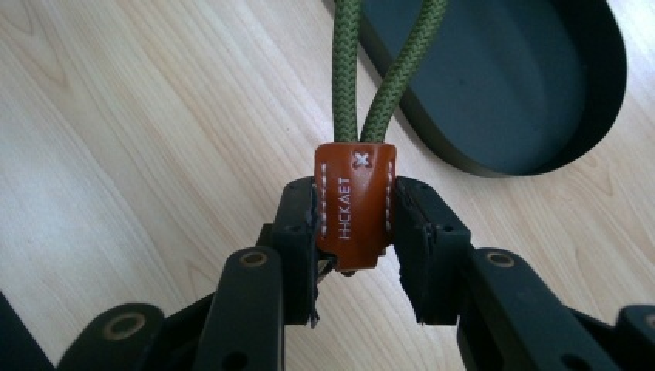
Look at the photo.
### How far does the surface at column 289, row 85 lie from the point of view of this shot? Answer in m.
Around 0.233 m

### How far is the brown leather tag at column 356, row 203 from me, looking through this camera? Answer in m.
Around 0.093 m

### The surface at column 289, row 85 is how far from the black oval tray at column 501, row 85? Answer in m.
Around 0.157 m

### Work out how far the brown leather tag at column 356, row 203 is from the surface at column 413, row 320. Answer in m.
Around 0.175 m

